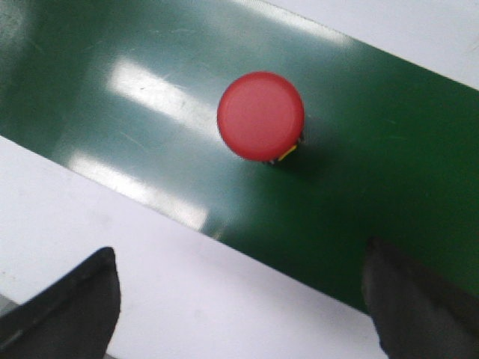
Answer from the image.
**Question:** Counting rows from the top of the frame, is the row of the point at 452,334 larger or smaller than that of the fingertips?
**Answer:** Larger.

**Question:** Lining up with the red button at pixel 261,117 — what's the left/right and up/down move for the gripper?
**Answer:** 5 mm right, then 44 mm up.

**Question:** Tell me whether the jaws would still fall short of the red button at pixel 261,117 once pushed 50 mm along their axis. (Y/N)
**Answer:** N.

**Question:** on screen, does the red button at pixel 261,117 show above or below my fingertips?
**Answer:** Above.

